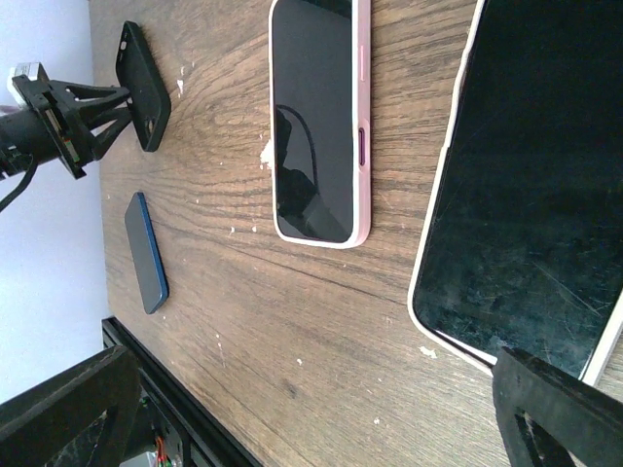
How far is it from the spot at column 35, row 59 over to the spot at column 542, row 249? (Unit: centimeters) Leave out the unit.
77.8
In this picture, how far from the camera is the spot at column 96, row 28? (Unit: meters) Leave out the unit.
0.584
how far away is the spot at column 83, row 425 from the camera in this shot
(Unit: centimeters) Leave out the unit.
7.3
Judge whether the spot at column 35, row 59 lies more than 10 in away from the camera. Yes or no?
yes
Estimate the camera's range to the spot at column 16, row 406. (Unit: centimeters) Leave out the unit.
6.3
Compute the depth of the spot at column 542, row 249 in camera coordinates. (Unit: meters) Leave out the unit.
0.132
